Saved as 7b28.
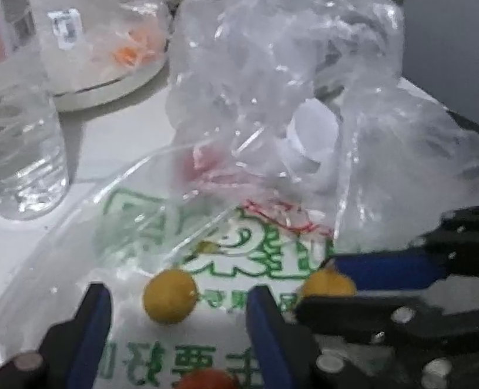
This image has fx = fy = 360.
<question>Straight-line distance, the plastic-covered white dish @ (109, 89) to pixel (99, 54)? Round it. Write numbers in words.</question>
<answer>Three centimetres</answer>
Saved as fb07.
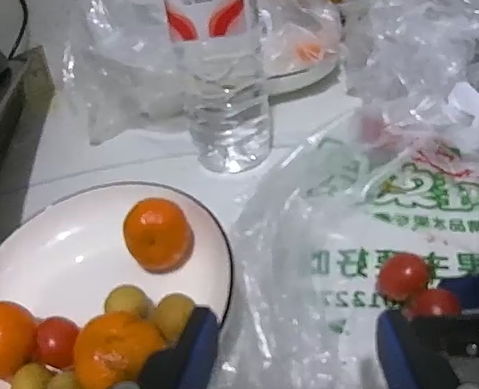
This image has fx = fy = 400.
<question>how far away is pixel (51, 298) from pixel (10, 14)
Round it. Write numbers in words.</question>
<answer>Forty-seven centimetres</answer>
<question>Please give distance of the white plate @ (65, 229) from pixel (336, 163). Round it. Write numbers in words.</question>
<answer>Nineteen centimetres</answer>
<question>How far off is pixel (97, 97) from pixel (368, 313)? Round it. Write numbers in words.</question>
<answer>Thirty-one centimetres</answer>
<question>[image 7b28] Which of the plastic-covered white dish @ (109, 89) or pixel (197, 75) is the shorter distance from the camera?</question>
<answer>Pixel (197, 75)</answer>
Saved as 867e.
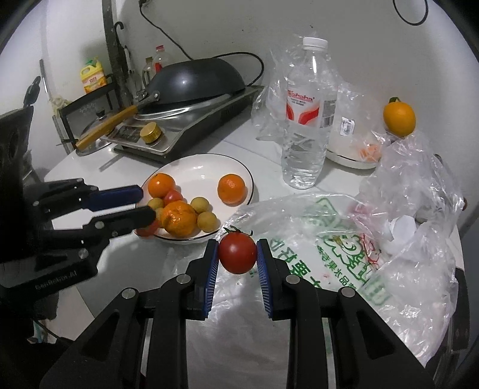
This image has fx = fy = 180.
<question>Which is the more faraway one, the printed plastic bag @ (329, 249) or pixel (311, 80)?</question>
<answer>The printed plastic bag @ (329, 249)</answer>
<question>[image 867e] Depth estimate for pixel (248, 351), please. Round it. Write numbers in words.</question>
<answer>Thirteen centimetres</answer>
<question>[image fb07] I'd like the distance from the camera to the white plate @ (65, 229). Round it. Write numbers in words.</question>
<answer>Twenty-six centimetres</answer>
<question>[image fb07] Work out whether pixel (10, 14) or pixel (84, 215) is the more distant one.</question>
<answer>Pixel (10, 14)</answer>
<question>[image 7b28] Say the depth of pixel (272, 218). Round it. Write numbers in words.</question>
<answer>Twenty-one centimetres</answer>
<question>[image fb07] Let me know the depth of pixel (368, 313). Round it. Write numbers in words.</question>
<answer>Nineteen centimetres</answer>
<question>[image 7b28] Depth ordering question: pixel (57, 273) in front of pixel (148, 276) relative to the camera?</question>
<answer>Yes</answer>
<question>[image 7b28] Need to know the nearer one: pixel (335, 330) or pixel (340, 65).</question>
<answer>Pixel (335, 330)</answer>
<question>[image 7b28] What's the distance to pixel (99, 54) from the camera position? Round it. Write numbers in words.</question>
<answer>Twenty-six centimetres</answer>
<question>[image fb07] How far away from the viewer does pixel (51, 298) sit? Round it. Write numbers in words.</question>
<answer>Twenty-three centimetres</answer>
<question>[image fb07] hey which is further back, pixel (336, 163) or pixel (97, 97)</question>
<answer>Pixel (97, 97)</answer>
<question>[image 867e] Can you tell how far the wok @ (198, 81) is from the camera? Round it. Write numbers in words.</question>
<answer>Thirty-eight centimetres</answer>
